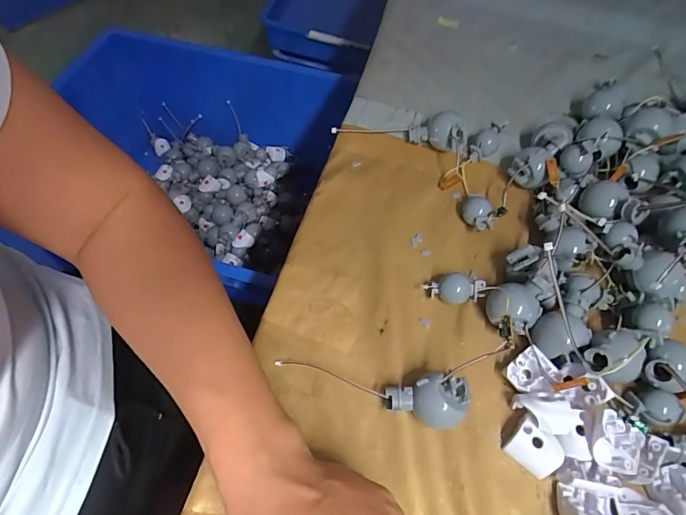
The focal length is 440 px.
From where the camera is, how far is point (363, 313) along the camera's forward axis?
0.34 m

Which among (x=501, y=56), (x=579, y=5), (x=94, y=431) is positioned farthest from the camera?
(x=579, y=5)

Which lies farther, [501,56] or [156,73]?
[156,73]

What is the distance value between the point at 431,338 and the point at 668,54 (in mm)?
576

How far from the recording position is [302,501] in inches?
8.04

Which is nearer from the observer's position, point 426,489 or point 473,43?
point 426,489

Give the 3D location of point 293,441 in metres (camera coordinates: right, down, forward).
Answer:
(-0.026, 0.095, 0.229)

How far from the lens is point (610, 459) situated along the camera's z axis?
286 millimetres

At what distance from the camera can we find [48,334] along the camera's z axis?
1.011ft

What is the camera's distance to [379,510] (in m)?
0.21

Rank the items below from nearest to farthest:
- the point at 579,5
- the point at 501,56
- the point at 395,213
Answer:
the point at 395,213 → the point at 501,56 → the point at 579,5

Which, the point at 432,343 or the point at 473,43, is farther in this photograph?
the point at 473,43

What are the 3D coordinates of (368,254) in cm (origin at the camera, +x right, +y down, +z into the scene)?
(2.2, -0.2, 37.4)

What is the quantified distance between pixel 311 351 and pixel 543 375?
168mm

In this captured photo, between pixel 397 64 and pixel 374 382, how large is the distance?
0.42 meters

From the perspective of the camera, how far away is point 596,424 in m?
0.29

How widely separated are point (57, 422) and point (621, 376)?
15.04 inches

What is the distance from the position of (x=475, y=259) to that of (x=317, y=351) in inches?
6.38

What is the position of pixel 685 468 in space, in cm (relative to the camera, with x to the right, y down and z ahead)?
(23.0, 14.2, 29.8)

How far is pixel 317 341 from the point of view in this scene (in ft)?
1.08

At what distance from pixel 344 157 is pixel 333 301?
161 mm

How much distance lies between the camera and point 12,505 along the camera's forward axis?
0.27 metres

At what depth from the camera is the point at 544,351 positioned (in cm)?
32.4
